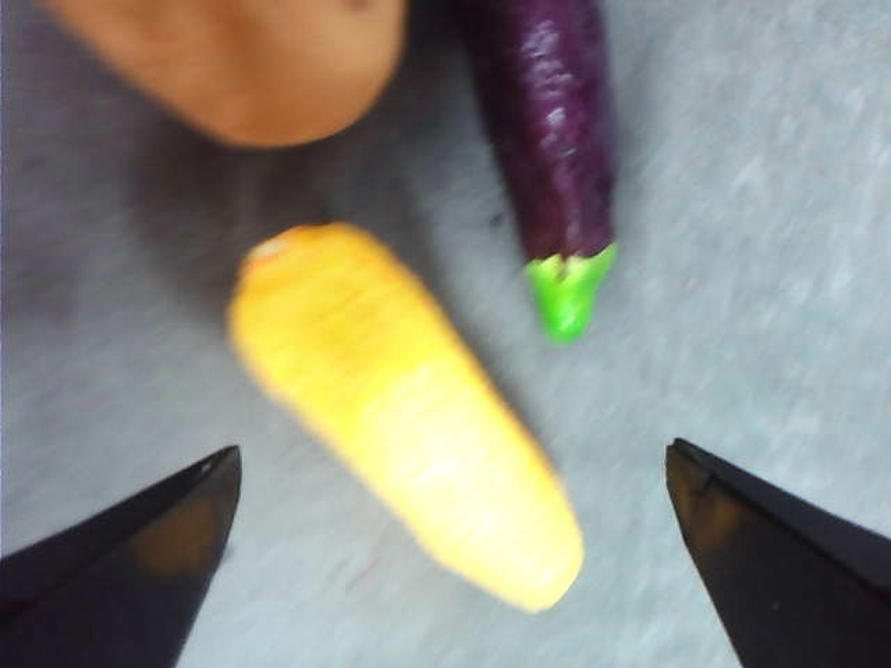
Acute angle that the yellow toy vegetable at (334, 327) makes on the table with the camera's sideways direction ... 50°
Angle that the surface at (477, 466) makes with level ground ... 10°
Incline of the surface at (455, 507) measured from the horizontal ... 15°
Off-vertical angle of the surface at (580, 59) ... 81°
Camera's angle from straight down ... 21°
